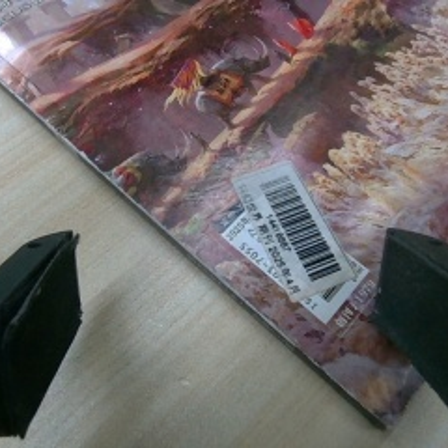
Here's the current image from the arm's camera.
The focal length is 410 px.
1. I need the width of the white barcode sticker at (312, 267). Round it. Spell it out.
Two centimetres.
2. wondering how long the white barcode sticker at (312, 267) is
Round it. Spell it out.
Four centimetres.
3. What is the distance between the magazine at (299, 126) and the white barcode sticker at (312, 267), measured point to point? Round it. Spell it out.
Five centimetres.
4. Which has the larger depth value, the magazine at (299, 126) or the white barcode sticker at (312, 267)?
The magazine.
